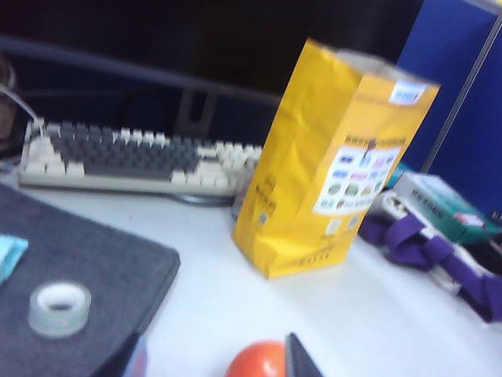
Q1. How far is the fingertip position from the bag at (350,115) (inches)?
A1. 13.4 in, roughly.

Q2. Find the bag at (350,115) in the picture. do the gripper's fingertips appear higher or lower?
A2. The gripper's fingertips are lower in the picture.

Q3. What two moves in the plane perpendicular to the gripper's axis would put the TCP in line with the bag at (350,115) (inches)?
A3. Shift 4.2 in to the right and 2.2 in down.

